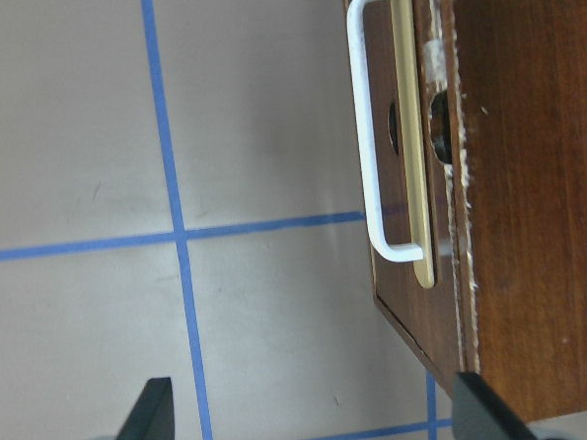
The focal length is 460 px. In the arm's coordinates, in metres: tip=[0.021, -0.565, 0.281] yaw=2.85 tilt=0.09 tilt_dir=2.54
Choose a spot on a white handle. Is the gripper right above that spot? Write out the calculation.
White handle: at (382, 246)
Where the gripper would land: (263, 238)
Gap right in the picture ≈ 0.069 m
Gap up in the picture ≈ 0.022 m
Picture right, in the arm's axes = (cos(yaw), sin(yaw)) = (cos(2.85), sin(2.85)) = (-0.958, 0.287)
Picture up, in the arm's axes = (-sin(yaw), cos(yaw)) = (-0.287, -0.958)
Move = gap right × picture right + gap up × picture up = 0.069 × (-0.958, 0.287) + 0.022 × (-0.287, -0.958) = (-0.072, -0.001) m
New position = tip + move = (0.021, -0.565) + (-0.072, -0.001) = (-0.051, -0.566) m
Distance to move = √((-0.072)² + (-0.001)²) = 0.072 m
Lined up (within 0.02 m)? 0.072 ≥ 0.02, so no
